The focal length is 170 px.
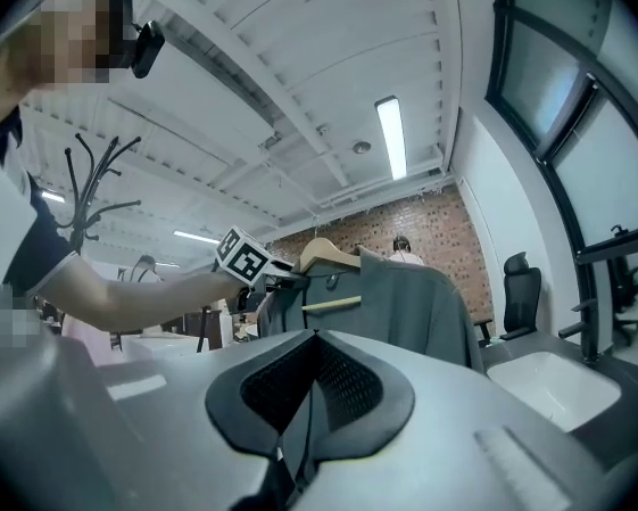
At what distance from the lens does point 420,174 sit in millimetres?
2407

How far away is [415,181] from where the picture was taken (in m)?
2.439

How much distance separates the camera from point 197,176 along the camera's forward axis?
207.2 cm

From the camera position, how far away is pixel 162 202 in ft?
7.767

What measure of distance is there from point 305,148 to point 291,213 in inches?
70.23

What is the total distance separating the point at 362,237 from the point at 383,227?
0.396m

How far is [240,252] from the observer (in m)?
0.267

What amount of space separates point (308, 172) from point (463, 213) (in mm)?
2413

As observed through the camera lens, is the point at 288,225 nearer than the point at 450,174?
No

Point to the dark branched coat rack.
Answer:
[92, 174]

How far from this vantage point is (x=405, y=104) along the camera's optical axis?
54.62 inches

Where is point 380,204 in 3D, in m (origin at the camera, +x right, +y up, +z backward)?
(1.036, 0.860, -2.727)

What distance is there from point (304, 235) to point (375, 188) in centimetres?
162.4

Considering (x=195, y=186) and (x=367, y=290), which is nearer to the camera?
(x=367, y=290)

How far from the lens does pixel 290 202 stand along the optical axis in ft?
10.446

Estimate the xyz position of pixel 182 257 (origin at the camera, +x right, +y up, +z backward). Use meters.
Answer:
(-4.391, -0.102, -4.671)

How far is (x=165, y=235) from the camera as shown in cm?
338.2

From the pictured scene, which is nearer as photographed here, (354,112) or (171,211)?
(354,112)
